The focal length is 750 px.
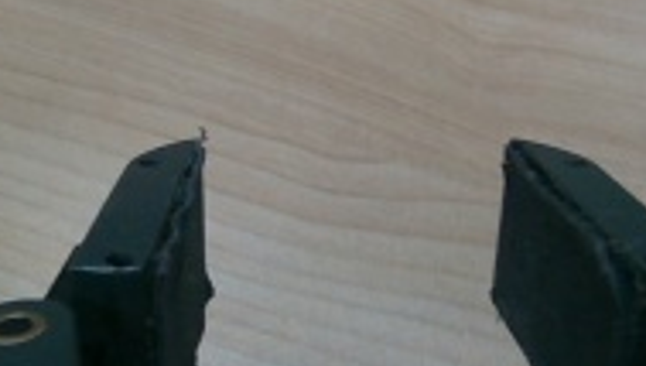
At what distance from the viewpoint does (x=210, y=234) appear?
17.3cm

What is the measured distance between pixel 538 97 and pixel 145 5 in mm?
113

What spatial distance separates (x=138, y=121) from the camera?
0.620 ft

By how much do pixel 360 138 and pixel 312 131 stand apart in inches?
0.48

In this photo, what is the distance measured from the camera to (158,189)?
0.089m

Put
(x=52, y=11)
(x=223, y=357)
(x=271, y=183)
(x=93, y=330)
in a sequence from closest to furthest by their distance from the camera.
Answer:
(x=93, y=330) < (x=223, y=357) < (x=271, y=183) < (x=52, y=11)

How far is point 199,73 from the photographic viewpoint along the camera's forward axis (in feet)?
0.651

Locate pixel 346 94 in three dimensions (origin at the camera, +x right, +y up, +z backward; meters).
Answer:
(0.006, 0.024, -0.197)

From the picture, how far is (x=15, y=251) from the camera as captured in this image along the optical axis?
0.552 feet

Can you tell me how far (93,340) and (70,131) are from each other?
0.124 m

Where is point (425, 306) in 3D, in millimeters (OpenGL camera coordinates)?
(22, -27, -165)

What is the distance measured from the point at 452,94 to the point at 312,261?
0.062 metres

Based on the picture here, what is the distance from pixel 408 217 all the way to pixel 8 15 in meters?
0.127

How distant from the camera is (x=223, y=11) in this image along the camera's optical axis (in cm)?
21.1

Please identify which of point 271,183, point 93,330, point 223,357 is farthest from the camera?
point 271,183

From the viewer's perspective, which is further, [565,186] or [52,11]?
[52,11]

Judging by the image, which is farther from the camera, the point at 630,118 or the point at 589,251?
the point at 630,118

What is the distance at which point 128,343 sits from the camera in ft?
0.241

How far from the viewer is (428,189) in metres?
0.182

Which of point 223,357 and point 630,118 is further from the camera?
point 630,118

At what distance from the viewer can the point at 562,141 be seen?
0.627 feet

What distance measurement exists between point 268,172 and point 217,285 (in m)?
0.032

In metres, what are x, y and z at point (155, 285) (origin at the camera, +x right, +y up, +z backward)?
(-0.017, -0.010, -0.073)
